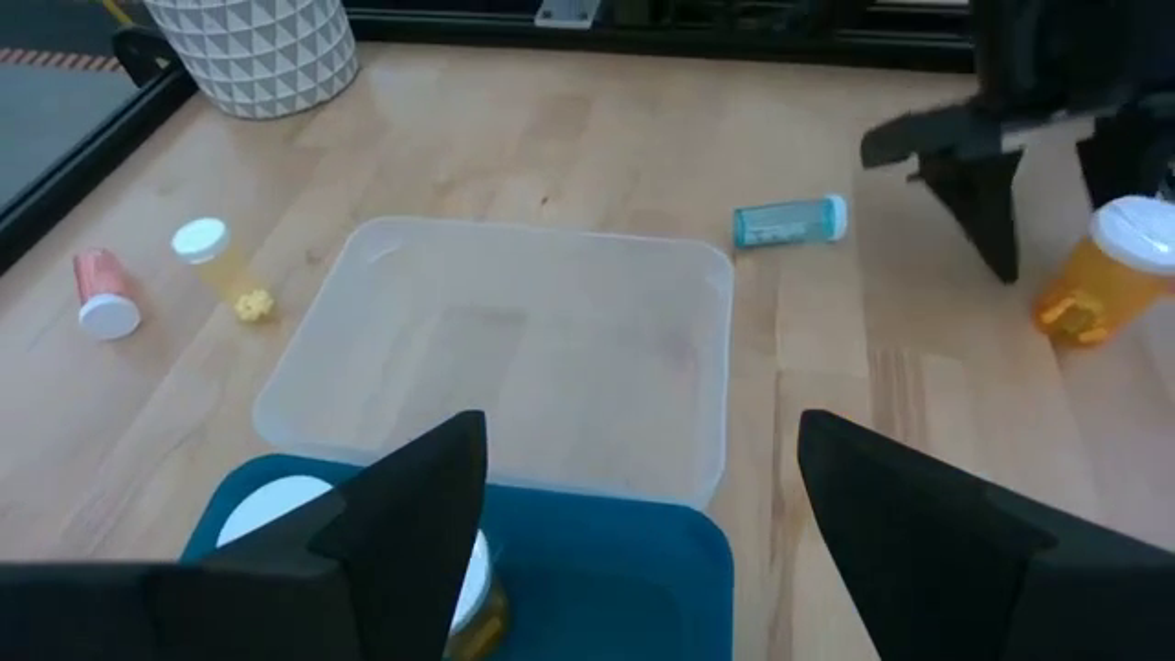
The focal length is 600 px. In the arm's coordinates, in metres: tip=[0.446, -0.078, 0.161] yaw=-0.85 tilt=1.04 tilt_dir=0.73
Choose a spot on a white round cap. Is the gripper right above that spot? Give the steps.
White round cap: pixel (107, 314)
Where the gripper would land: (629, 643)
Gap right in the image ≈ -0.289 m
Gap up in the image ≈ 0.166 m
Image right, in the arm's axes = (cos(yaw), sin(yaw)) = (cos(-0.85), sin(-0.85)) = (0.660, -0.751)
Image up, in the arm's axes = (-sin(yaw), cos(yaw)) = (0.751, 0.660)
Move = gap right × image right + gap up × image up = -0.289 × (0.660, -0.751) + 0.166 × (0.751, 0.660) = (-0.066, 0.327) m
New position = tip + move = (0.446, -0.078) + (-0.066, 0.327) = (0.380, 0.249) m
Distance to move = √((-0.066)² + 0.327²) = 0.334 m
Lined up (within 0.02 m)? 0.334 ≥ 0.02, so no
